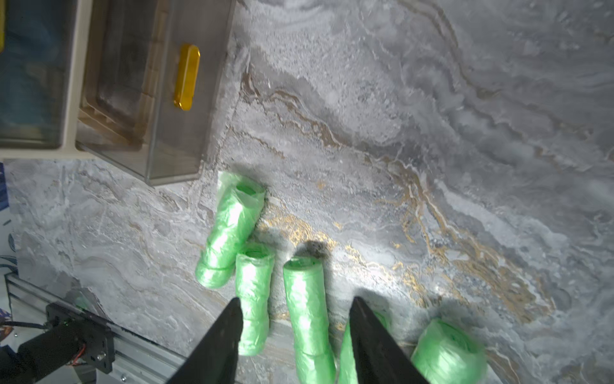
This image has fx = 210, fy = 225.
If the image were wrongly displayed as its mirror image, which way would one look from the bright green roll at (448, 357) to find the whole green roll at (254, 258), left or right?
right
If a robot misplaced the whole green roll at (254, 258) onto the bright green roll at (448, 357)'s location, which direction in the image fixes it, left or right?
left
